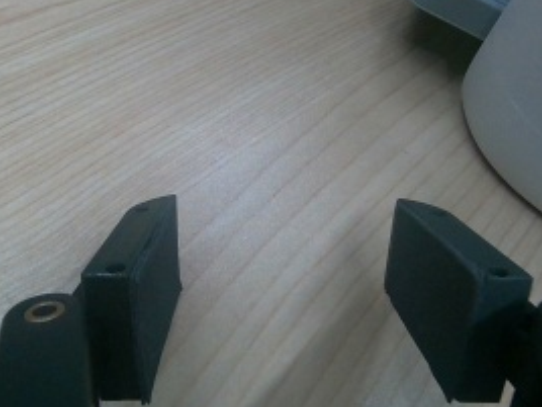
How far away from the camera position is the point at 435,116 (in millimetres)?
155

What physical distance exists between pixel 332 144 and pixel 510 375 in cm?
8.5

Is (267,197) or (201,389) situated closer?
(201,389)

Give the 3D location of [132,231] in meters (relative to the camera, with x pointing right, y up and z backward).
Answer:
(-0.025, -0.005, -0.077)

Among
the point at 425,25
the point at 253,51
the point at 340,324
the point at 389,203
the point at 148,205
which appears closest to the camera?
the point at 148,205

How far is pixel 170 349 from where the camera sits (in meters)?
0.10

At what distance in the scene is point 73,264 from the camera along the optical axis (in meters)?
0.10

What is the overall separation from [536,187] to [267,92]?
3.37 inches

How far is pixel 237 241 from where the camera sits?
0.12 meters

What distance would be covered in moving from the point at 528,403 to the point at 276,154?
88 mm

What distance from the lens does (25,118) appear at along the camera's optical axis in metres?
0.12

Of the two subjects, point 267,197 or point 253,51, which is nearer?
point 267,197

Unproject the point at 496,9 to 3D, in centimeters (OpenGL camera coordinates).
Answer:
(6.8, 5.8, -13.8)

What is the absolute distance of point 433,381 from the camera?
0.11 metres

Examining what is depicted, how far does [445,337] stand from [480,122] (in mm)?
86

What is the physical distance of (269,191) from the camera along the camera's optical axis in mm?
126

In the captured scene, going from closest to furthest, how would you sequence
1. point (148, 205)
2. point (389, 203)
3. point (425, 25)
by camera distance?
point (148, 205) < point (389, 203) < point (425, 25)

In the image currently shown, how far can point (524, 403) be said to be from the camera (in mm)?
68

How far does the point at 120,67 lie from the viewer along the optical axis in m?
0.14

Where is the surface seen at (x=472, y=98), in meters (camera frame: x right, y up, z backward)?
(0.064, 0.033, -0.144)

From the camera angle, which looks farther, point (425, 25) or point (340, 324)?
point (425, 25)

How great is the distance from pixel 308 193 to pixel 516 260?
0.06m

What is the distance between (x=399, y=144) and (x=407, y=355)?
0.07 m
